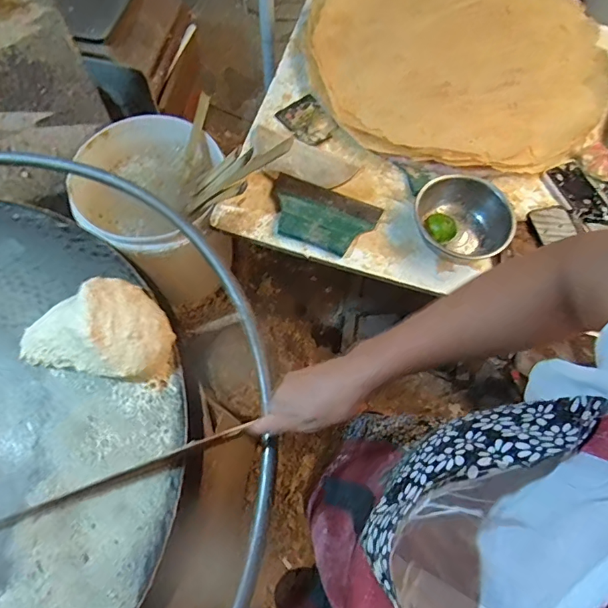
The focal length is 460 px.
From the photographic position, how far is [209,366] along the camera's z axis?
1.153m

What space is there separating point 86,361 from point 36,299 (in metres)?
0.129

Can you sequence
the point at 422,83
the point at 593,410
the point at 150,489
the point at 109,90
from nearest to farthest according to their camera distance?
1. the point at 593,410
2. the point at 150,489
3. the point at 422,83
4. the point at 109,90

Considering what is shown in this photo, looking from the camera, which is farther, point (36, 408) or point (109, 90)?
point (109, 90)

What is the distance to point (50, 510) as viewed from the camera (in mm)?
458

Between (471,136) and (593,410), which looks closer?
(593,410)

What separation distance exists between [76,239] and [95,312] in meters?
0.155

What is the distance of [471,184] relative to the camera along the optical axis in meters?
0.797

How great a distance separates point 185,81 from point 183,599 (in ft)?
4.480

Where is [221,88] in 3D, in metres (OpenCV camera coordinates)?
(-0.327, -0.856, 1.822)

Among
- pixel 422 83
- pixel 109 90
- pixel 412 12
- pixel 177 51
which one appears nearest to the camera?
pixel 422 83

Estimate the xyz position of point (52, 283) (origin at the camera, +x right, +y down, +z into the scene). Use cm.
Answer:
(-30.7, -2.5, 55.9)

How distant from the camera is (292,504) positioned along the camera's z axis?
1.257 metres

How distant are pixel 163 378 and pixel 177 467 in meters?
0.098

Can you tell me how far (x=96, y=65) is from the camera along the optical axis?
3.669 ft

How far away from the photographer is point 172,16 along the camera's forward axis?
1.247 m

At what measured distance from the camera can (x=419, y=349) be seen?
0.416 meters

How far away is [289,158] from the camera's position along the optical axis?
2.769 feet

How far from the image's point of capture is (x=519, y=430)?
0.254 meters

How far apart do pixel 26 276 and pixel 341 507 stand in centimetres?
46.9

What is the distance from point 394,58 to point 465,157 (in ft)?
0.923

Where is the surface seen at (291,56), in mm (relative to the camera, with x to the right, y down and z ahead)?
(-26, -524, 972)

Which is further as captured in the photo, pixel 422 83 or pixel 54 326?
pixel 422 83
